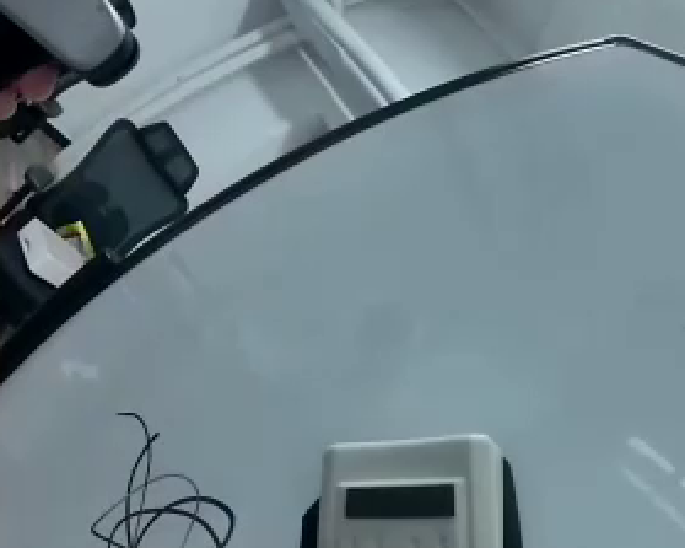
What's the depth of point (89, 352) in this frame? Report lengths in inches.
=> about 10.3 inches
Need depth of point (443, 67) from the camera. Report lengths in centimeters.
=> about 235.3 centimeters
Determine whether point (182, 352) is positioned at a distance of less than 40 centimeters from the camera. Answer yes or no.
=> yes
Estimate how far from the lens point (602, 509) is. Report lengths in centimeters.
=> about 8.5 centimeters
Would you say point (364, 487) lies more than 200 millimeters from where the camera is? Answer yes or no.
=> no
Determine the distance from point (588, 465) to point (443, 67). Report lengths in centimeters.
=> about 271.3 centimeters
